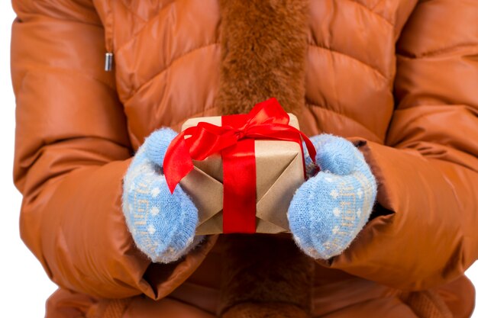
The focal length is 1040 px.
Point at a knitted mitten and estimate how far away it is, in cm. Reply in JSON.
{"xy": [157, 204], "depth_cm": 99.2}
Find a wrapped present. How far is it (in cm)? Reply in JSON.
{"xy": [239, 168], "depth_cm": 101.2}
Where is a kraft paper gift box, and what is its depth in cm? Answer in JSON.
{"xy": [268, 182], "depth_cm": 102.1}
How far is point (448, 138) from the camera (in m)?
1.257
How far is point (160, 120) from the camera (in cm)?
127.6
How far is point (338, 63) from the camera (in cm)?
125.7
